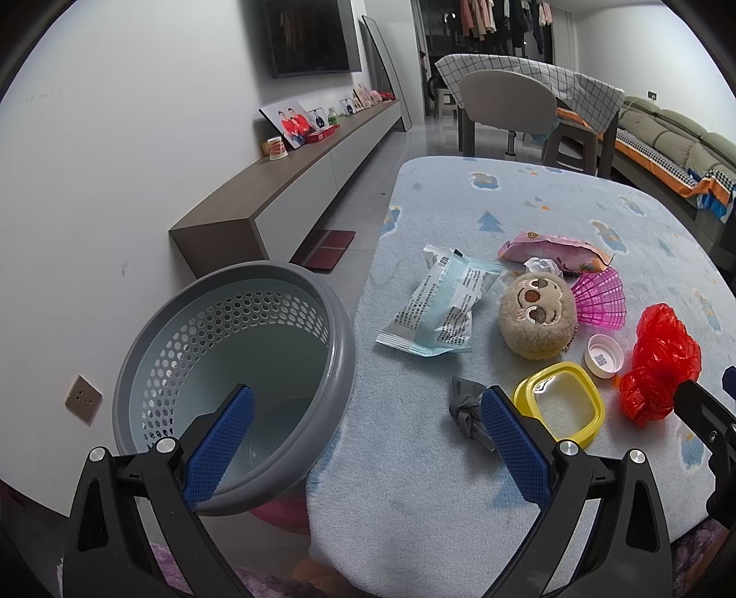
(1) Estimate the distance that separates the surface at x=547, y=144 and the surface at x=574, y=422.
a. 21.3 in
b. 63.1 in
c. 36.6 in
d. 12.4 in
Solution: b
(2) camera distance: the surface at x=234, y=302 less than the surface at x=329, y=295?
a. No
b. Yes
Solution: a
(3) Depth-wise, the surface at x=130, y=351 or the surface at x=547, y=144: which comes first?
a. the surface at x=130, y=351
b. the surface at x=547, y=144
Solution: a
